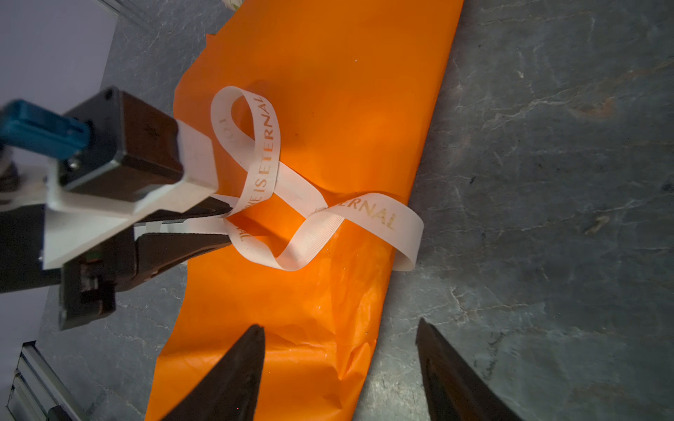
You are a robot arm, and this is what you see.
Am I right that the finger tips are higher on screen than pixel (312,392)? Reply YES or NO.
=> YES
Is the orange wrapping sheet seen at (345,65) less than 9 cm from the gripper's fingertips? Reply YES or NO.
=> NO
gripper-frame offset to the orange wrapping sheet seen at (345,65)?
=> right: 0.6 cm, up: 9.4 cm, forward: 13.7 cm
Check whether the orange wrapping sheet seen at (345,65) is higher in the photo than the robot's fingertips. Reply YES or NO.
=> YES
